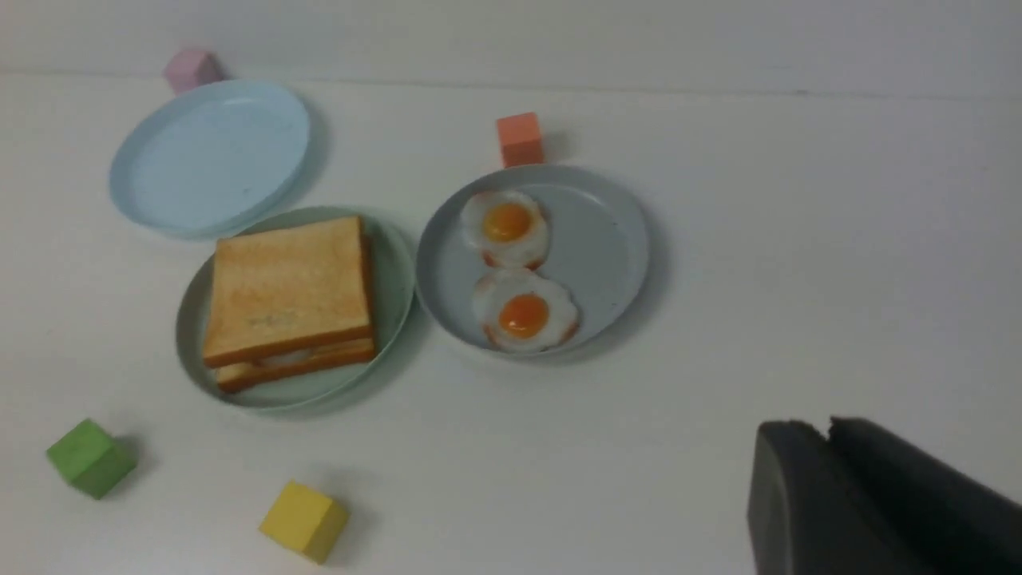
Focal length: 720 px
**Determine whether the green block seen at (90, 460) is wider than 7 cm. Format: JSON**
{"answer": false}

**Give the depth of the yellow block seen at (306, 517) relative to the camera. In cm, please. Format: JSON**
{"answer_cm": 45.9}

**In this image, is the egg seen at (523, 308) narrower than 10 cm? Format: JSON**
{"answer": true}

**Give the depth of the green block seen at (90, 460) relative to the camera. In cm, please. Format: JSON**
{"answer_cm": 49.5}

